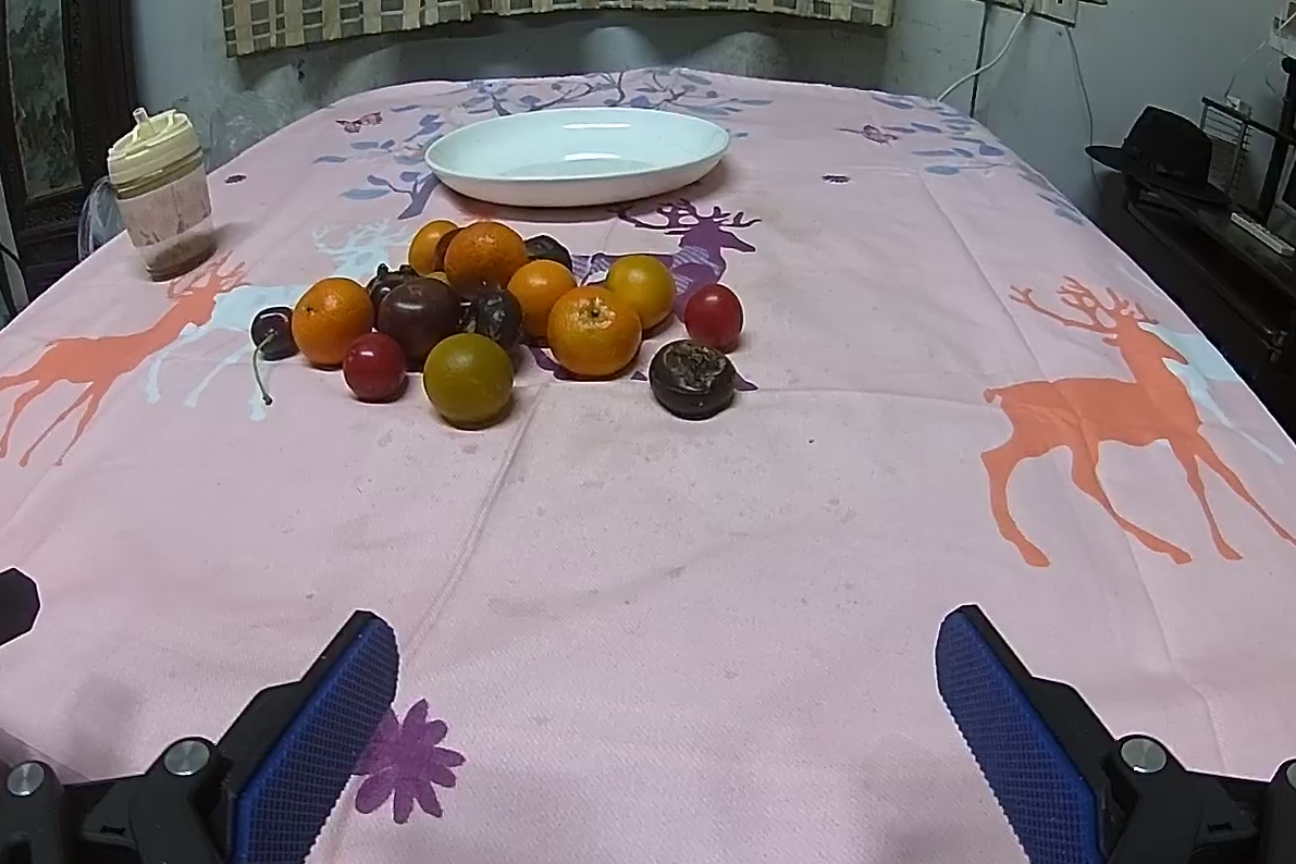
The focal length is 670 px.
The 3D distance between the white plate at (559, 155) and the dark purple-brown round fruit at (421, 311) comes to 337 mm.
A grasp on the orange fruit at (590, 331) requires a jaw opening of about 41 mm.
